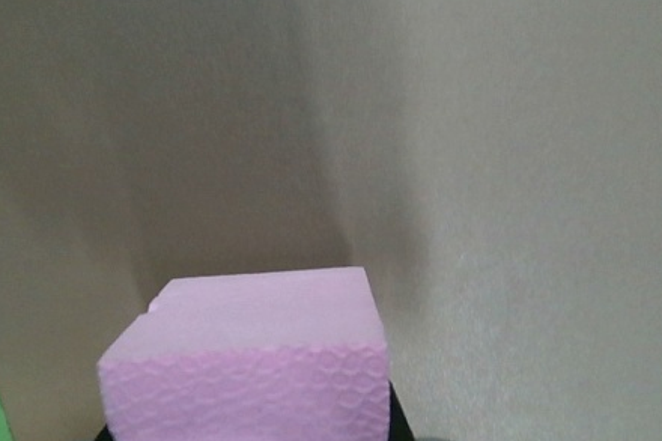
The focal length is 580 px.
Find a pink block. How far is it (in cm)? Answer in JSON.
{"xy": [247, 390], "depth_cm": 11.5}
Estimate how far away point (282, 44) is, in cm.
19.1
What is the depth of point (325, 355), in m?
0.114
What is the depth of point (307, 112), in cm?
19.2
